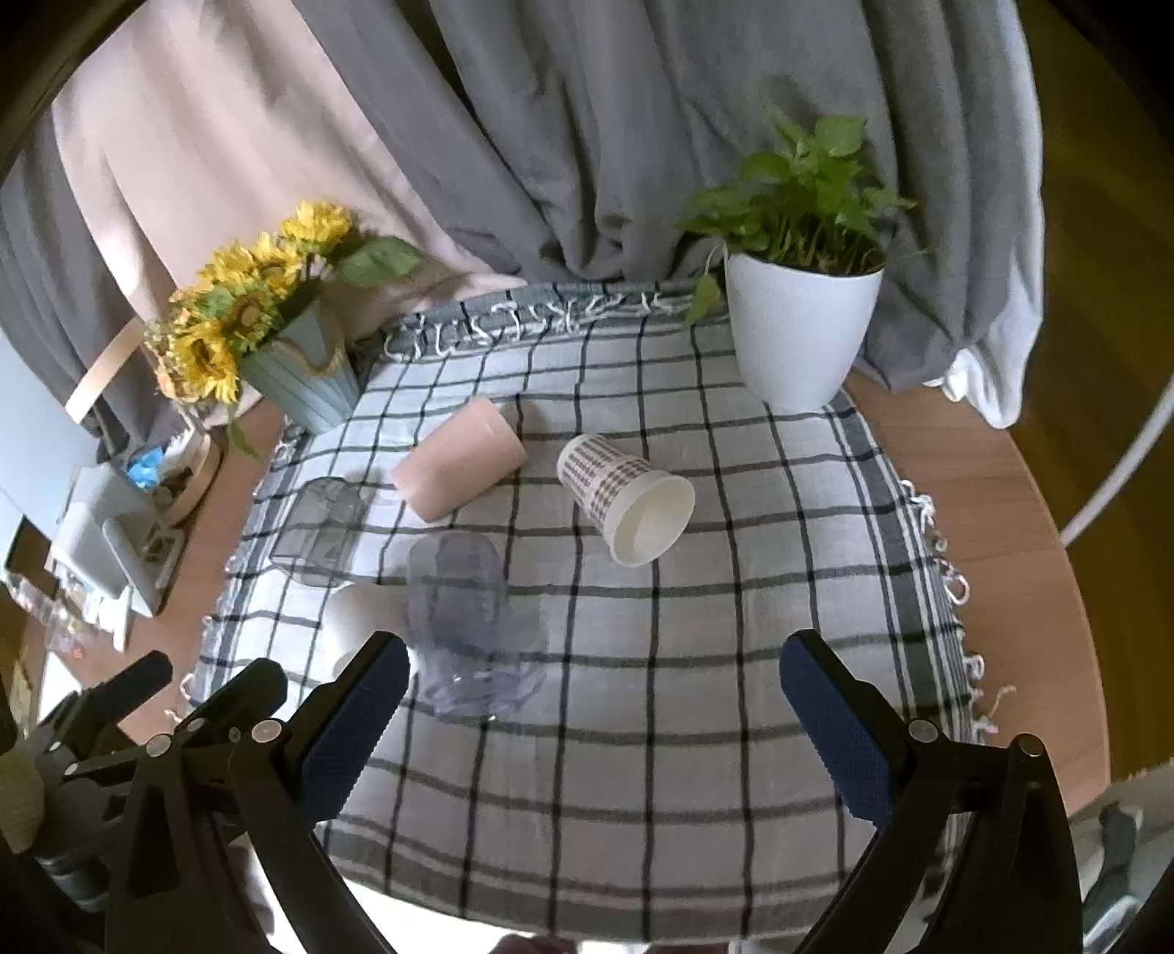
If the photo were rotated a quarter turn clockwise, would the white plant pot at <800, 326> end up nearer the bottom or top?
Bottom.

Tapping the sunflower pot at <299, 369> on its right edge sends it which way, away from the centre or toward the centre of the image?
Away from the centre.

